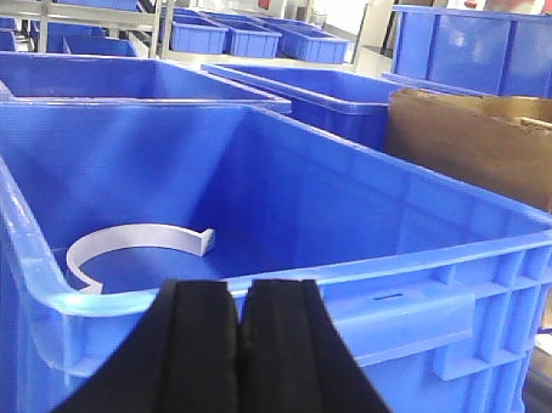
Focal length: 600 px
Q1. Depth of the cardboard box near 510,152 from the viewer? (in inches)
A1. I'd estimate 25.4 in.

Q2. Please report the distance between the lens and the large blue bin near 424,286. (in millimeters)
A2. About 320 mm from the camera.

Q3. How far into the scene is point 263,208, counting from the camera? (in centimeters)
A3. About 67.4 cm.

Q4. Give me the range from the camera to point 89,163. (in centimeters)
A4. Somewhere near 62.3 cm.

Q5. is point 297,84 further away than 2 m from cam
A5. No

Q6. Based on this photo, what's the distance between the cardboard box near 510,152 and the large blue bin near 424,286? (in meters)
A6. They're about 0.378 m apart.

